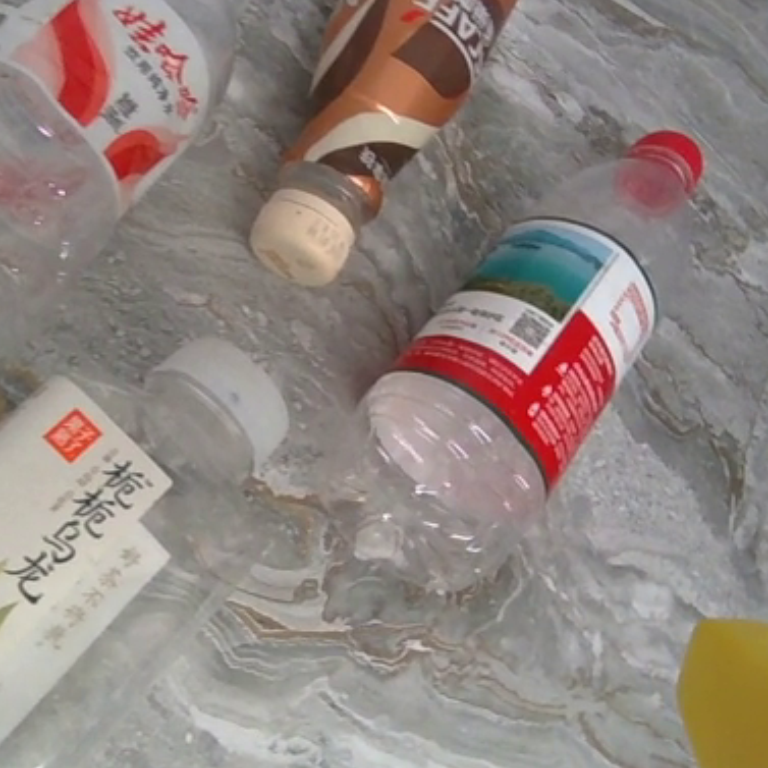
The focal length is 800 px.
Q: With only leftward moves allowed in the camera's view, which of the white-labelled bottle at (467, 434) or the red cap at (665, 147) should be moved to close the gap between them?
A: the red cap
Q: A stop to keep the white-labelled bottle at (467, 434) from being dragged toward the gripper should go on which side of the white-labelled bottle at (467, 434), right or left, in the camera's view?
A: left
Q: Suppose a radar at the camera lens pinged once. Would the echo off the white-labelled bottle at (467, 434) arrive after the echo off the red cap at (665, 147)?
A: no
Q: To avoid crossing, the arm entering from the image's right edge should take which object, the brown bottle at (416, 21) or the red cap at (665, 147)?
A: the red cap
